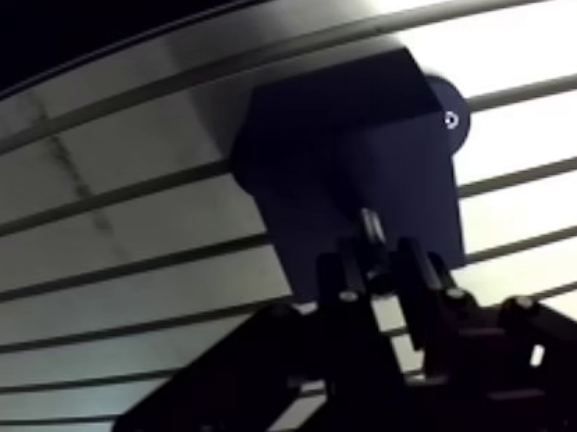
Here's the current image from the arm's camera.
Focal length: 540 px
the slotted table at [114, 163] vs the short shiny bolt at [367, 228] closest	short shiny bolt
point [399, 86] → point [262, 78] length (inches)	3
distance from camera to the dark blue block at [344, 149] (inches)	7
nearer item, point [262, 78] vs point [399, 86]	point [399, 86]
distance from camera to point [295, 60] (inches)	9
